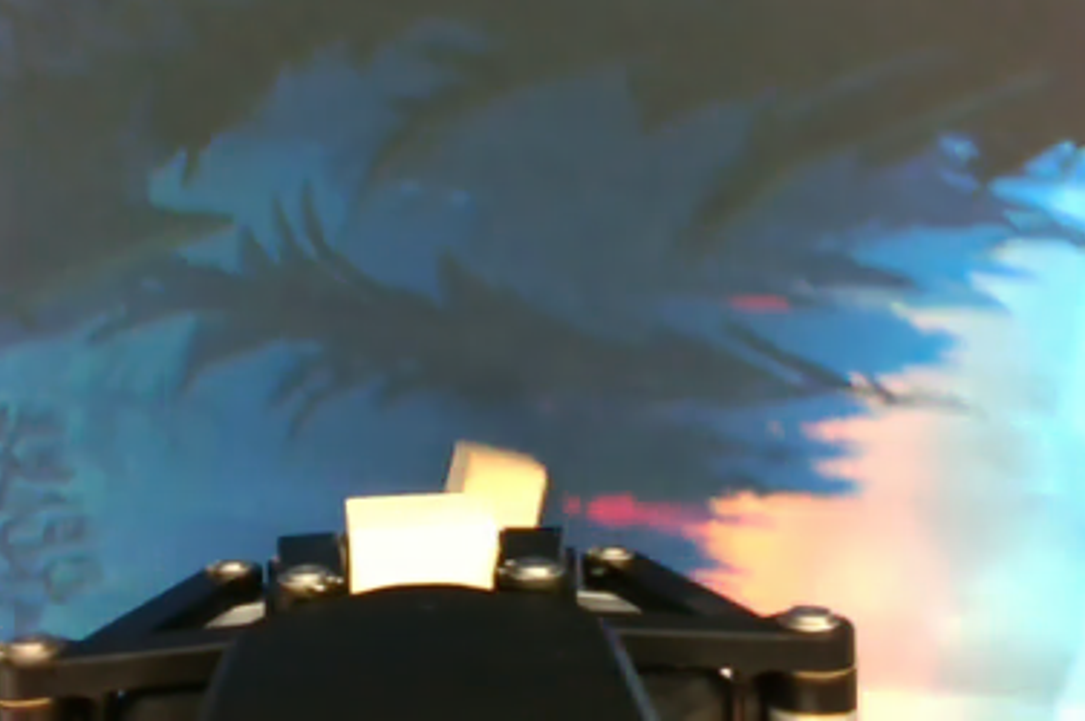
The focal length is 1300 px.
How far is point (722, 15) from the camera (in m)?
0.34
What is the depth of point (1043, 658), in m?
0.36
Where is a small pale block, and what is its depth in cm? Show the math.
Position in the image: (497, 474)
Edge pixels: (451, 475), (543, 498)
Span in pixels = √((543 − 451)² + (498 − 475)²) = 95 px
Real span ≈ 2.3 cm
Distance from the camera = focal length × real span / span in pixels = 1300 × 2.3 / 95 = 31.5 cm
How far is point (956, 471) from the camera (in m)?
0.35
